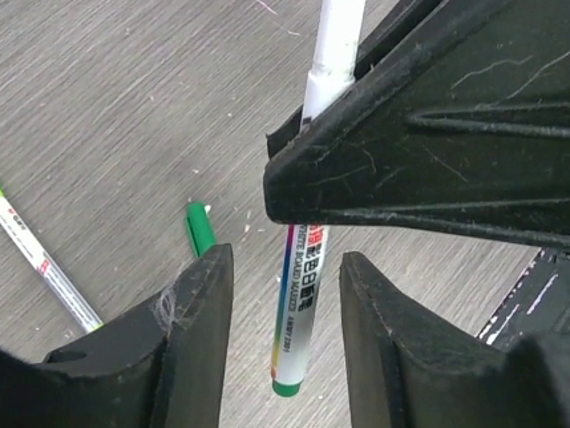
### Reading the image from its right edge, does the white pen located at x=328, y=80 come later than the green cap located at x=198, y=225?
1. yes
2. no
2. no

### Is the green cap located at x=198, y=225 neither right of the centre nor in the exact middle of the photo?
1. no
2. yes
2. yes

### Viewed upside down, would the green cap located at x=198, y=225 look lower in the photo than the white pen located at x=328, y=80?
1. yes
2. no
2. no

